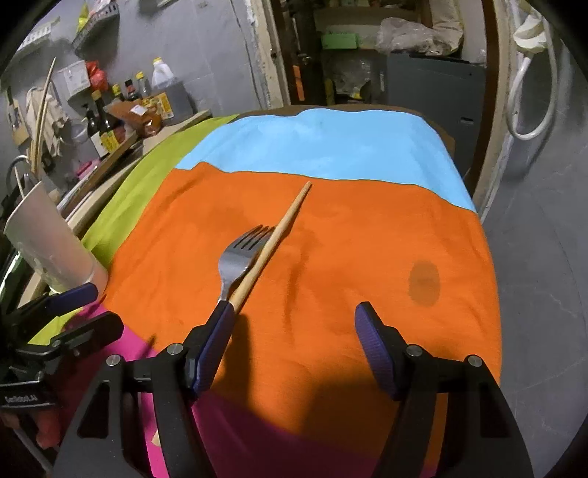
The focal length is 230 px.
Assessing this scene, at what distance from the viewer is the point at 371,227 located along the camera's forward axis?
157 mm

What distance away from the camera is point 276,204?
7.64 inches

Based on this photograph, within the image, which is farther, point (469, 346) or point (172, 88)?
point (172, 88)

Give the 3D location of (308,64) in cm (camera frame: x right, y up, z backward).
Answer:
(9.8, 105.7, -100.4)

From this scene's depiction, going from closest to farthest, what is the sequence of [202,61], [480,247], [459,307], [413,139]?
[459,307]
[480,247]
[413,139]
[202,61]

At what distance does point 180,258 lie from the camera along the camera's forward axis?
6.81 inches

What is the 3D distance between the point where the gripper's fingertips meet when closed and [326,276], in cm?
3.0

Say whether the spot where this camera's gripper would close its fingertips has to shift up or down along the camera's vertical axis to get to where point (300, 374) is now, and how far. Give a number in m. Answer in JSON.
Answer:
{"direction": "down", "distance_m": 0.030}

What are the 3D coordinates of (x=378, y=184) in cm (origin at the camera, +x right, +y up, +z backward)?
(7.5, 5.3, -18.0)

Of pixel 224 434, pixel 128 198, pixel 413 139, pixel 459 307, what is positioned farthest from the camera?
pixel 128 198

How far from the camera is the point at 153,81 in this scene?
483 millimetres

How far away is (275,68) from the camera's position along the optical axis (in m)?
0.498

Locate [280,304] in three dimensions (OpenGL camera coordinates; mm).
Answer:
(-7, -36, -133)

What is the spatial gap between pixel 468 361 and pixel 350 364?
60 mm

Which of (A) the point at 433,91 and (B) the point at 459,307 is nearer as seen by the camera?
(B) the point at 459,307

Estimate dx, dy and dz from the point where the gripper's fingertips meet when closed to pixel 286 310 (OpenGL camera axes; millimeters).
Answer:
(-4, -2, -1)

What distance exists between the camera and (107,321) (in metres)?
0.096

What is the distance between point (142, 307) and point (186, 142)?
1.034ft

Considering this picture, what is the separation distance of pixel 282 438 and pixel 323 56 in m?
1.934

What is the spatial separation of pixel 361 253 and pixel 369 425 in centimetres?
10.6

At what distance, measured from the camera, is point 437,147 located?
8.25 inches

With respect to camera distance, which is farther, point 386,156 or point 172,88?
point 172,88

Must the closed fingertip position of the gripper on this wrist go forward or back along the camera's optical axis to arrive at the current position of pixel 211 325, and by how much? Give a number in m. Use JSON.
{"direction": "back", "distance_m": 0.038}

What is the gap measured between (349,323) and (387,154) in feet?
0.574

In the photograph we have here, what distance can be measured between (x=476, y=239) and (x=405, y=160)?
0.105 metres

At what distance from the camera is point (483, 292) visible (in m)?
0.107

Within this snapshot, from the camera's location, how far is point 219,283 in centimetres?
15.0
